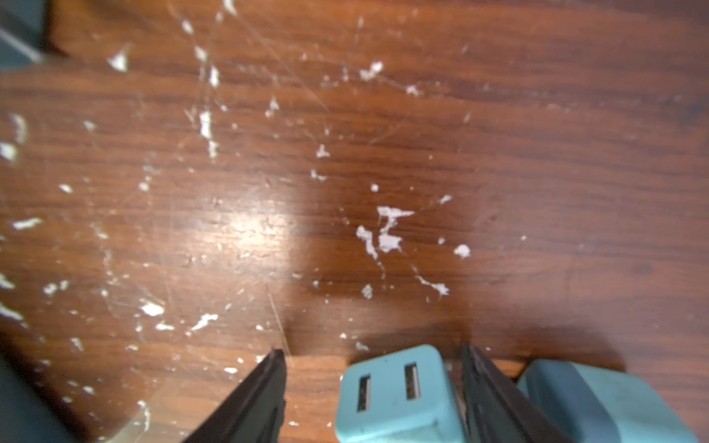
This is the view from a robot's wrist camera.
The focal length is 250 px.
I need to center on the teal plug at 397,394. Shift left or right? Answer: Right.
i need the depth for the teal plug at 397,394
Report lengths in cm. Answer: Approx. 8.5 cm.
